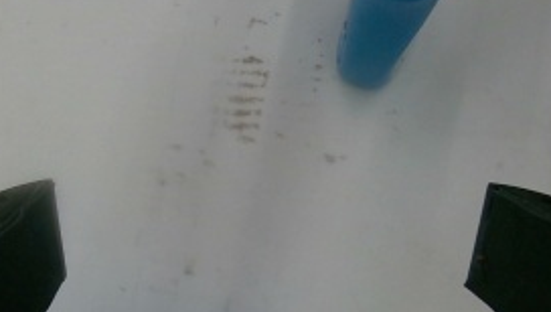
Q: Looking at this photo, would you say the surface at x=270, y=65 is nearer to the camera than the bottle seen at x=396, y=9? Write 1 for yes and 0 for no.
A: 0
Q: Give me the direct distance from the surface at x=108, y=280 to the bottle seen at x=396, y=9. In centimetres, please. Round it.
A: My estimate is 29 centimetres.
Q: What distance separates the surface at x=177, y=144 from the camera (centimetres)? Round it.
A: Approximately 36 centimetres.
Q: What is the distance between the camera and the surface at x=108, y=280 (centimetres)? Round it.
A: Approximately 34 centimetres.
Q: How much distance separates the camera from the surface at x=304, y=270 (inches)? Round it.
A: About 13 inches from the camera.
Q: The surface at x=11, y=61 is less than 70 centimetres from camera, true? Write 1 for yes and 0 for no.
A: 1
